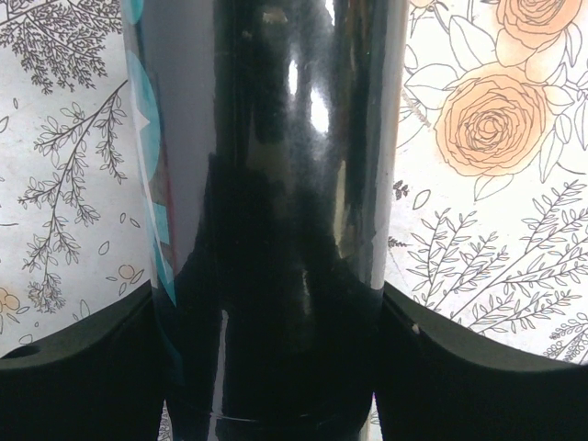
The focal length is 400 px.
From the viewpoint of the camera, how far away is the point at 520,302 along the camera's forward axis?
0.172m

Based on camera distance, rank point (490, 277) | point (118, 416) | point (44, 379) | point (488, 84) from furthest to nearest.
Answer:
point (490, 277) → point (488, 84) → point (118, 416) → point (44, 379)

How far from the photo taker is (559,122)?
0.476 ft

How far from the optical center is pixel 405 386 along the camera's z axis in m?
0.091

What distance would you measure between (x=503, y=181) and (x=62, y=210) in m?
0.179

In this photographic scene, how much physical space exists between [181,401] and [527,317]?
15.1 centimetres

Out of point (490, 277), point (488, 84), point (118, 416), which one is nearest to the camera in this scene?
point (118, 416)

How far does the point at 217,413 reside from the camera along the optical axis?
9.0 centimetres

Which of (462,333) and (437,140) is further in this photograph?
(437,140)

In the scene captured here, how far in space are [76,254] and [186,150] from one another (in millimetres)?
128

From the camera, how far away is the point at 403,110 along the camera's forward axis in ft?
0.477

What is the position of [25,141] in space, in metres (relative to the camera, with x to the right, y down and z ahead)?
(-0.108, -0.032, 0.153)

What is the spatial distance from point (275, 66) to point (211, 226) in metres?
0.031

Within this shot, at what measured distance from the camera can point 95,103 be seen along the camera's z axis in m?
0.147

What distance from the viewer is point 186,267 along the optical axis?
0.081 metres

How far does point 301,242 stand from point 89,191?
12.1 cm

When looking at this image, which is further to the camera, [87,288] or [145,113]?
[87,288]

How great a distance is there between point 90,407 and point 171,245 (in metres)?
0.033

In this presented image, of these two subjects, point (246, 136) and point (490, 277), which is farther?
point (490, 277)

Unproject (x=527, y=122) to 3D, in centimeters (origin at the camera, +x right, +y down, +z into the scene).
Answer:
(8.4, -3.5, 14.6)

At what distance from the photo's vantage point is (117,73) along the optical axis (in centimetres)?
14.3

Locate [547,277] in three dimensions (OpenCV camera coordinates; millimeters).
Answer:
(105, 24, 167)

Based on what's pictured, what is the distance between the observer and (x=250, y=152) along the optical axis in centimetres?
7.0
